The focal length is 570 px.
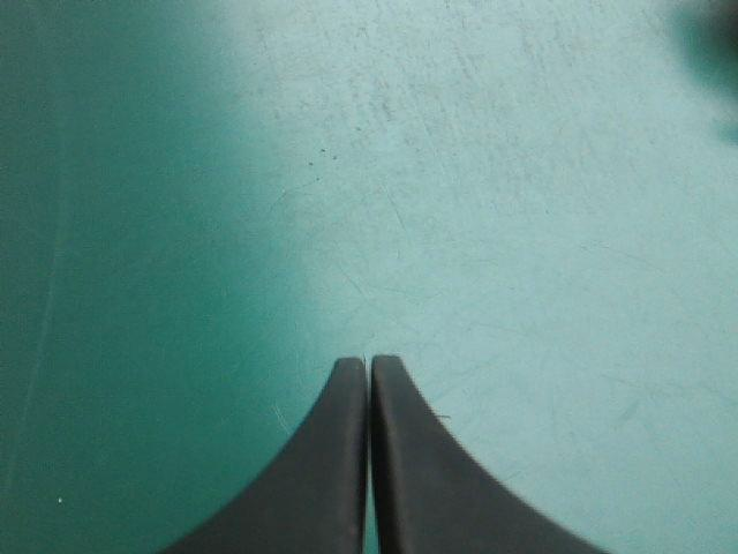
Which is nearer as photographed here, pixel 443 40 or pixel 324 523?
pixel 324 523

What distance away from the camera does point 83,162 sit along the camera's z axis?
38.3cm

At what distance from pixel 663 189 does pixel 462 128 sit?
0.133 metres

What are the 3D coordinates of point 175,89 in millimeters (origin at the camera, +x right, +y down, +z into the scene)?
(-134, -113, 408)

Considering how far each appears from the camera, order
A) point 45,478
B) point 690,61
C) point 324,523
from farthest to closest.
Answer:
point 690,61 > point 45,478 > point 324,523

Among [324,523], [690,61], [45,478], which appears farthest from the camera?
[690,61]

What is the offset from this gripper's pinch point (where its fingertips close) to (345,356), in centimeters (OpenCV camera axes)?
(-1.2, 2.9, 20.2)

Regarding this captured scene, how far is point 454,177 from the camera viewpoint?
37.3 centimetres

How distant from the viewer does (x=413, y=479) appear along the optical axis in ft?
0.240

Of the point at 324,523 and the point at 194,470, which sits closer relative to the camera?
the point at 324,523

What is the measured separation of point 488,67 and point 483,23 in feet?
0.141

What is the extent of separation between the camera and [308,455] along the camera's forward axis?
80mm

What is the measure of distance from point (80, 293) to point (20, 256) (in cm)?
4.9

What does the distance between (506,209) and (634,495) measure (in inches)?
6.76

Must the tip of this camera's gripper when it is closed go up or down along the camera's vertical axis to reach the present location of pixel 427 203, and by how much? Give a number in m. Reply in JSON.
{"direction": "up", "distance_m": 0.060}

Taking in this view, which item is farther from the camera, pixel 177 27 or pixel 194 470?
pixel 177 27

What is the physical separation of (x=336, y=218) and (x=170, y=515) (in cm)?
18.6

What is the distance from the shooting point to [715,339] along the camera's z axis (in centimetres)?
32.3

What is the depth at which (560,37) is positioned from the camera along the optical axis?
16.66 inches

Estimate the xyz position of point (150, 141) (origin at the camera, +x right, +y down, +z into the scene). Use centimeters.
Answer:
(-14.5, -7.3, 38.9)

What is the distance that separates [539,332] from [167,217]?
0.237m

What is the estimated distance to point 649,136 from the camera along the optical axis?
38.4 centimetres

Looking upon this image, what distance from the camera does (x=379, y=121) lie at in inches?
15.49

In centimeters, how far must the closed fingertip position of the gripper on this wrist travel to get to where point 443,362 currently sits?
20.6

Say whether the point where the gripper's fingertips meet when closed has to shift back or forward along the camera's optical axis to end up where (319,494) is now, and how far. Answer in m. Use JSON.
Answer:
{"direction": "back", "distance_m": 0.050}

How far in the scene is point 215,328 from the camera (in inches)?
12.99

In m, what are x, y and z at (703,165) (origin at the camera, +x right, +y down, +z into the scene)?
(0.220, -0.054, 0.373)
